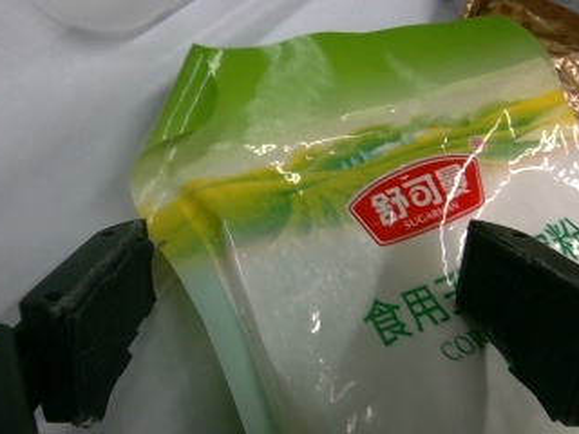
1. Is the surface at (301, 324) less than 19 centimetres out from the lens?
yes
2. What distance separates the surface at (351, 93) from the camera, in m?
0.108 metres
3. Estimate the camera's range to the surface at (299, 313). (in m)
0.083 metres
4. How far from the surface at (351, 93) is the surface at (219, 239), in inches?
2.2 inches
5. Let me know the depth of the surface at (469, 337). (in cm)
8.9 centimetres
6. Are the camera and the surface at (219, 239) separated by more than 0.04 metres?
yes
